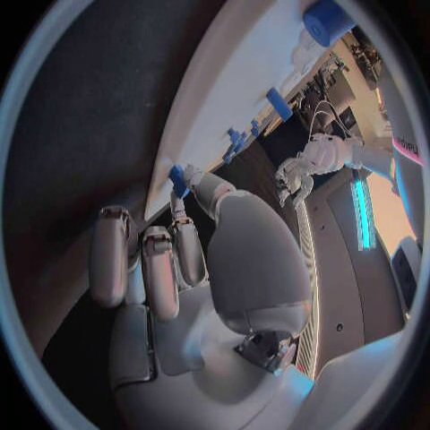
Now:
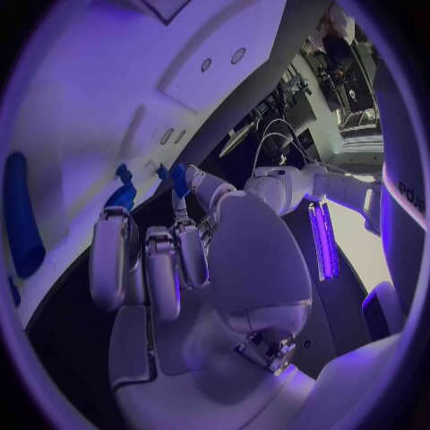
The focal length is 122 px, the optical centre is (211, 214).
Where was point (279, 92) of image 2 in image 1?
[320, 75]
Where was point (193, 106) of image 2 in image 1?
[282, 93]
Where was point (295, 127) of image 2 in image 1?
[336, 106]
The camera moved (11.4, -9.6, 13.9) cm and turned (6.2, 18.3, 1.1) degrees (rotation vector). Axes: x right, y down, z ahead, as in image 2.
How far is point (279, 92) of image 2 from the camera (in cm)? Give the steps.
Match in image 1: (320, 75)
Lens distortion: too large to triangulate
Depth: about 46.3 cm
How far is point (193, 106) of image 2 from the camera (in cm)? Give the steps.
Match in image 1: (282, 93)
Lens distortion: too large to triangulate
Depth: about 13.3 cm
